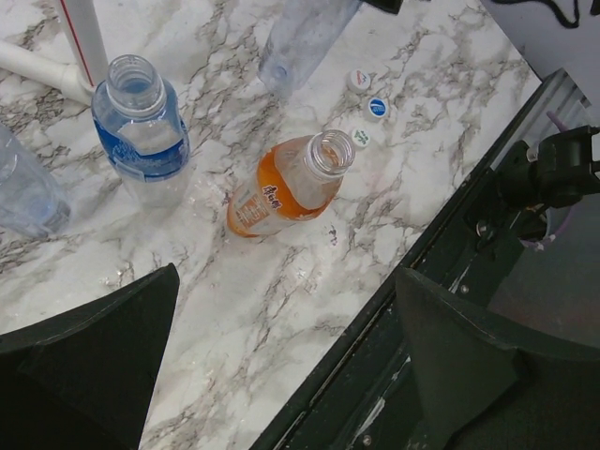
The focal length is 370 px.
[request] Which side of the white cap @ (357, 79), left or right from the camera's view, is nearer to the blue label @ (159, 166) for a hand to reach in?
[reply] left
[request] If a cloth is pulled across the picture starting from the left edge, which gets covered first: the white pipe @ (78, 18) or the orange bottle @ (296, 182)?
[reply] the white pipe
[request] Is the white pipe @ (78, 18) lost if only the right half of the frame is kept?
[reply] yes
[request] Could the gripper sweep through the whole right half of the photo and hit the blue label @ (159, 166)?
[reply] no
[request] When a scanner sweeps this picture from top to bottom, does it reach the white pipe @ (78, 18) later than the blue label @ (159, 166)?
[reply] no
[request] Suppose the image is mirrored top-to-bottom; is the orange bottle @ (296, 182) then positioned higher in it than the white cap @ (357, 79)?
[reply] yes
